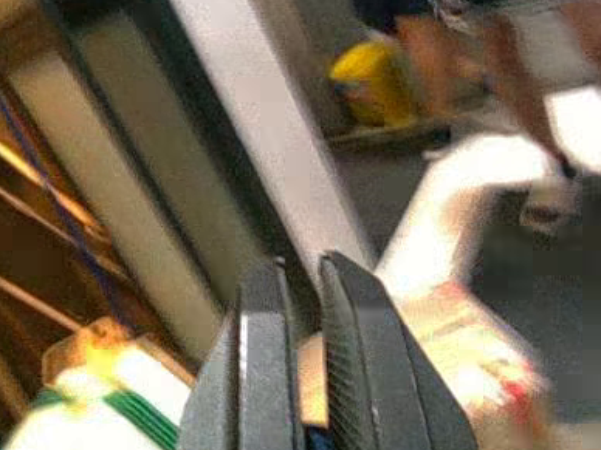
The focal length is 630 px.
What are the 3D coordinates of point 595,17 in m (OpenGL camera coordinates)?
(0.516, 0.366, -1.136)

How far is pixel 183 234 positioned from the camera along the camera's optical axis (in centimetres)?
96.0

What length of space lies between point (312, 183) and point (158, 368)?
2.629ft

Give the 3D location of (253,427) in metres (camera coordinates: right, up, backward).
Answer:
(-0.006, -0.023, -0.073)

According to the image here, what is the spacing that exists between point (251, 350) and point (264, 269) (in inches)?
0.77

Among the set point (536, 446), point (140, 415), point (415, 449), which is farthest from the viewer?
point (536, 446)

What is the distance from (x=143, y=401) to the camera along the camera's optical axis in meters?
0.36

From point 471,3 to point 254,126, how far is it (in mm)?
519

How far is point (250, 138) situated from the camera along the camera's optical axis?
3.383 ft

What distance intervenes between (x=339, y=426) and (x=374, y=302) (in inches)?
0.73

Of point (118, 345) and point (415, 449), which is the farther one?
point (118, 345)

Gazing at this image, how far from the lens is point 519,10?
3.906 feet

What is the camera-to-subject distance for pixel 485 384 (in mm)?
917

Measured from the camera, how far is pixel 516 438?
2.939 feet

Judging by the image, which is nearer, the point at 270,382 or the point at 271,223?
the point at 270,382

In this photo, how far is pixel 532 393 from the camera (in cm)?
89.1

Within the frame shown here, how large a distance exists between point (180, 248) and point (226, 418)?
90.6 cm

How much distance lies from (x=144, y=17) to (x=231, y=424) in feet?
2.97

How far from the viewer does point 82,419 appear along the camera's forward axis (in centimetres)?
33.8

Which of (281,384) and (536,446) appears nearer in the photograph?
(281,384)

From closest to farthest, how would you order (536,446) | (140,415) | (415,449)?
(415,449)
(140,415)
(536,446)

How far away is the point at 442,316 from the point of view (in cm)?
107.8

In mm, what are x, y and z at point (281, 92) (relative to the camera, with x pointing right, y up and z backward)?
(-35, 236, -1098)
